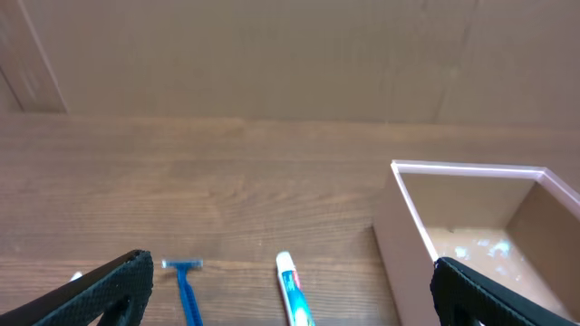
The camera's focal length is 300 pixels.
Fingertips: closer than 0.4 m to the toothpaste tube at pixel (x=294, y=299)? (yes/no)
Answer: Yes
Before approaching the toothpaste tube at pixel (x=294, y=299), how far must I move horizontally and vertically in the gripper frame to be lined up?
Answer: Right 0.005 m / down 0.169 m
